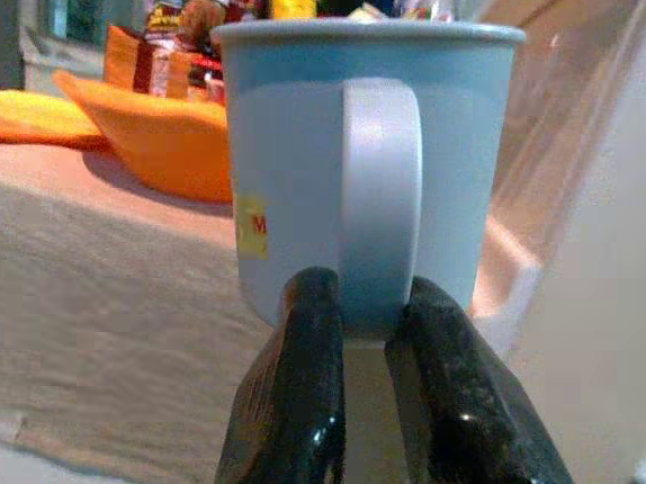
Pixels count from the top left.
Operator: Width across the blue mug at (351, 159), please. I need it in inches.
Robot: 2.8 inches.
